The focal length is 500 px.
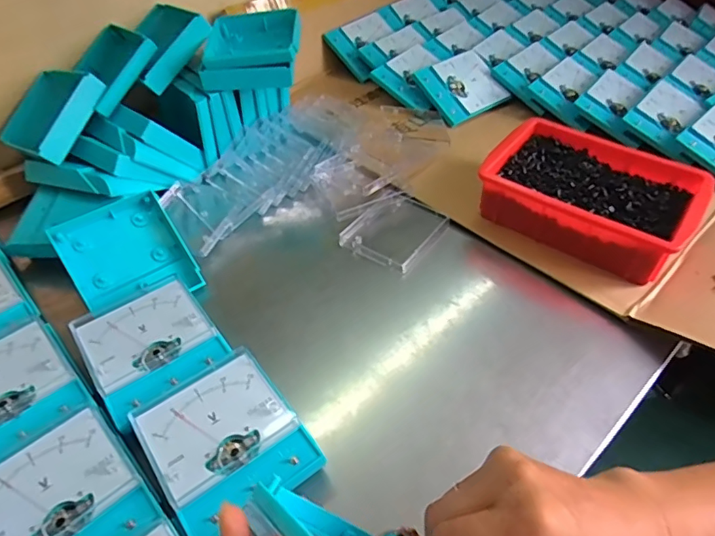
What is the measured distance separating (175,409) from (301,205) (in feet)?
0.958

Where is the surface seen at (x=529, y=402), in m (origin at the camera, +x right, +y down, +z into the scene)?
(0.142, 0.111, 0.407)

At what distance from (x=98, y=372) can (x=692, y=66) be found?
822 mm

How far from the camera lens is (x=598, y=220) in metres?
0.452

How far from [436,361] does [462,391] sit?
0.033 meters

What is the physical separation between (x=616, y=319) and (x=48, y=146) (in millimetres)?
594

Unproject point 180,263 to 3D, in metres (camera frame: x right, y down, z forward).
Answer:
(-0.180, -0.004, 0.516)

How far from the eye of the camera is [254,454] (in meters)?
0.356

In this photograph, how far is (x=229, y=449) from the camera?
0.354 m

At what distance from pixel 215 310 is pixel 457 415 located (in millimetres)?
251

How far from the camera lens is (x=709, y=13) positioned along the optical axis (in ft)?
2.590

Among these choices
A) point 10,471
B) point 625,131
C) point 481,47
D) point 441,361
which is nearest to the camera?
point 10,471

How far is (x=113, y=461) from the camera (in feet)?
1.158

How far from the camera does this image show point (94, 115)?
56.4 centimetres

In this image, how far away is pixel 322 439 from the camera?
391mm

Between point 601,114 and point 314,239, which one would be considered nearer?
point 314,239

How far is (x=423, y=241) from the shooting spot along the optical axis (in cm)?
53.3

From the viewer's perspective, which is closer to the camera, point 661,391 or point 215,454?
point 215,454

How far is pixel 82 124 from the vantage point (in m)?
0.543

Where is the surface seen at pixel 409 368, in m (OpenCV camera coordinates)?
(0.045, 0.087, 0.431)

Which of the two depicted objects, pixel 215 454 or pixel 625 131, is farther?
pixel 625 131

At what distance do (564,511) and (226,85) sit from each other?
0.539m

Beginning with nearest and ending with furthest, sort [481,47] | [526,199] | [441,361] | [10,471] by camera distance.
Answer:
[10,471]
[441,361]
[526,199]
[481,47]
